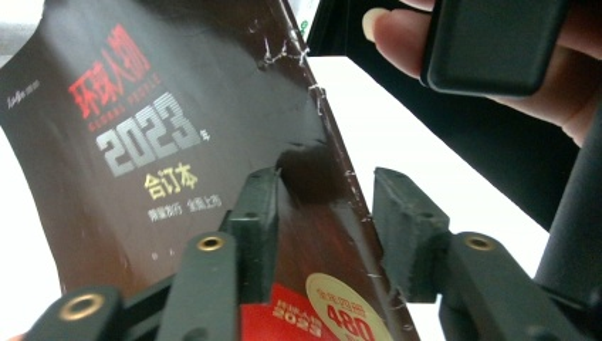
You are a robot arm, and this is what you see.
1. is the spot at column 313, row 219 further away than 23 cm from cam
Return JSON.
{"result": false}
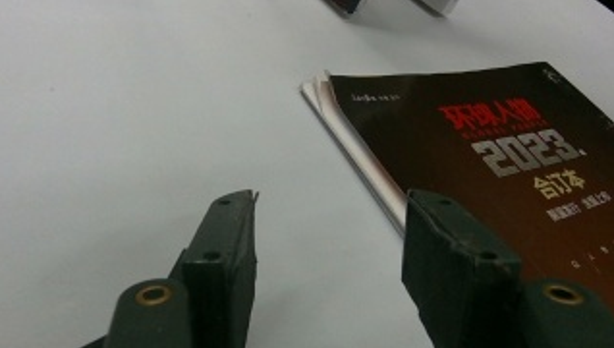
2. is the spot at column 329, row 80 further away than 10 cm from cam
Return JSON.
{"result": true}
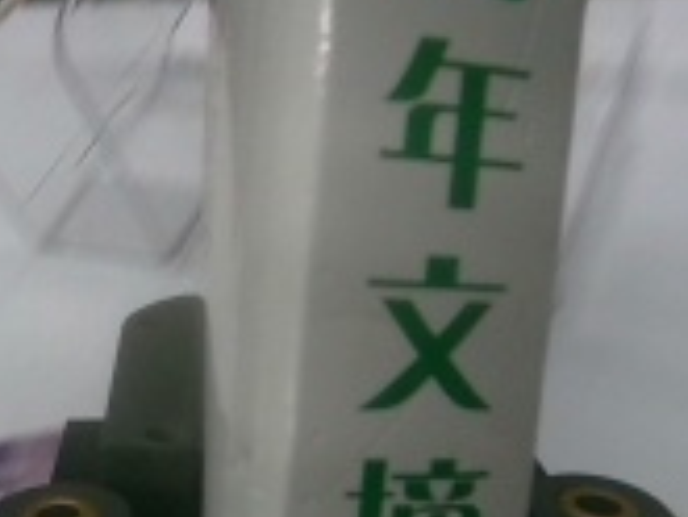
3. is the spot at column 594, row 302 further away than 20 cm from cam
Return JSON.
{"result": true}
